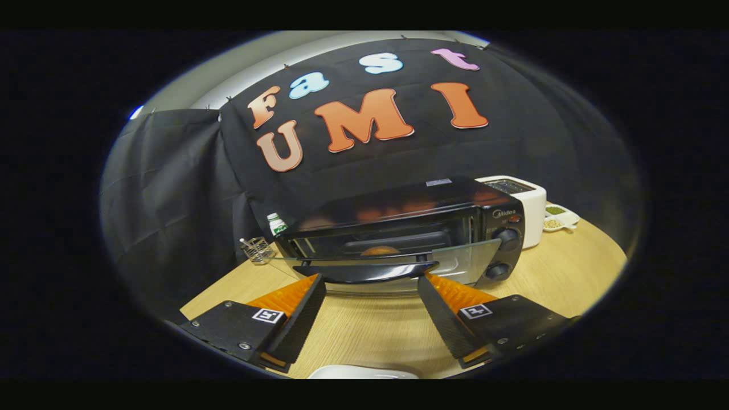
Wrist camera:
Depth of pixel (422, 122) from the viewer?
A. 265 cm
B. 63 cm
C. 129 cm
B
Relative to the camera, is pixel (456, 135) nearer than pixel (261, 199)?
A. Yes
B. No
A
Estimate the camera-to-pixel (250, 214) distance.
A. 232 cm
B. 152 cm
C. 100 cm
C
